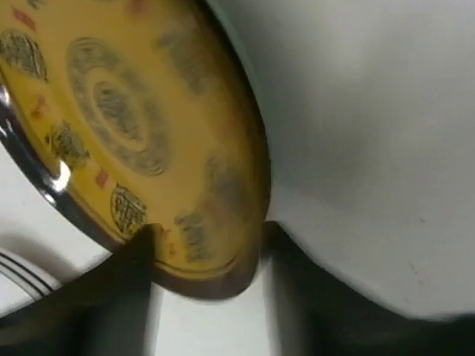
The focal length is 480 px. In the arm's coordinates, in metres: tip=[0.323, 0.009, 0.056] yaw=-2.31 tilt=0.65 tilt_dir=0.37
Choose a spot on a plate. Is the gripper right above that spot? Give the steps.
Plate: at (104, 70)
Spot straight below the gripper: (225, 218)
Error right in the image ≈ -0.047 m
Error up in the image ≈ 0.041 m
Image right, in the arm's axes = (cos(yaw), sin(yaw)) = (cos(-2.31), sin(-2.31)) = (-0.674, -0.739)
Image up, in the arm's axes = (-sin(yaw), cos(yaw)) = (0.739, -0.674)
Move = error right × image right + error up × image up = -0.047 × (-0.674, -0.739) + 0.041 × (0.739, -0.674) = (0.062, 0.007) m
New position = tip + move = (0.323, 0.009) + (0.062, 0.007) = (0.385, 0.016) m
Length of the move = √(0.062² + 0.007²) = 0.062 m
Lined up (within 0.02 m)? 0.062 ≥ 0.02, so no
